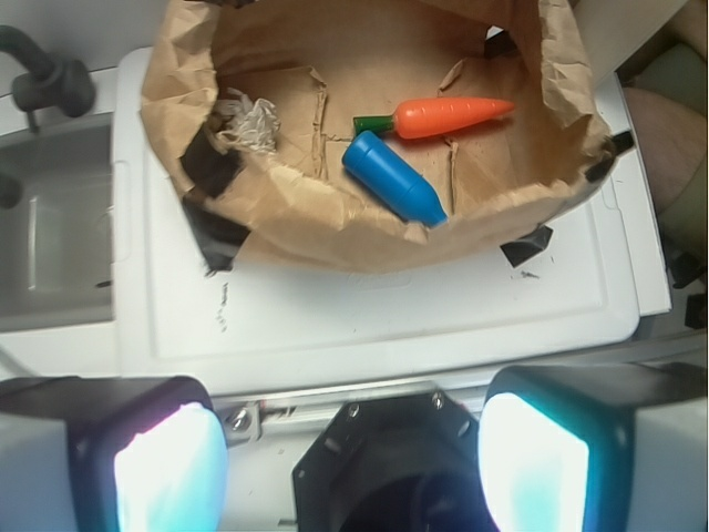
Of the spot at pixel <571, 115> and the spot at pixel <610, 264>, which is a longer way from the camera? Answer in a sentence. Of the spot at pixel <571, 115> and the spot at pixel <610, 264>, the one farther from the camera is the spot at pixel <610, 264>.
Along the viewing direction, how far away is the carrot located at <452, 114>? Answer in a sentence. Measured from the camera, the carrot located at <452, 114> is 0.271 metres away.
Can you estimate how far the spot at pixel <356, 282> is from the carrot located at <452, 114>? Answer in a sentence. The real-world distance between the carrot located at <452, 114> and the spot at pixel <356, 282> is approximately 0.146 metres.
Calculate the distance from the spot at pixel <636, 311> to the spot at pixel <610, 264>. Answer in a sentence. The direct distance between the spot at pixel <636, 311> and the spot at pixel <610, 264> works out to 0.043 metres.
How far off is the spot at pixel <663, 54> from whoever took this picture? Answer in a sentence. The range from the camera to the spot at pixel <663, 54> is 0.412 metres.
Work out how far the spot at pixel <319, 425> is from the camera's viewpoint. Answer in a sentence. From the viewpoint of this photo, the spot at pixel <319, 425> is 0.265 metres away.
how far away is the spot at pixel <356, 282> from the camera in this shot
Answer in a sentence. In camera coordinates, the spot at pixel <356, 282> has a depth of 0.280 metres.
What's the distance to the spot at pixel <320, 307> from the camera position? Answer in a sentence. The spot at pixel <320, 307> sits 0.277 metres from the camera.
